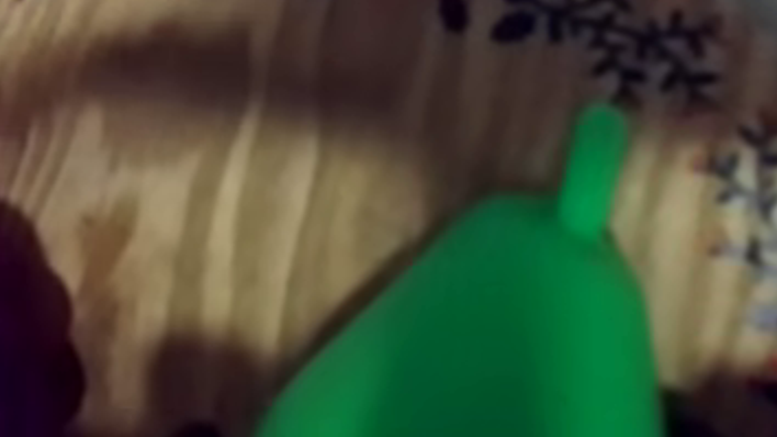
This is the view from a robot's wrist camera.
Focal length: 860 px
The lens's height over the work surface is 147 millimeters.
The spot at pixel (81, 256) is 0 millimeters above the work surface.
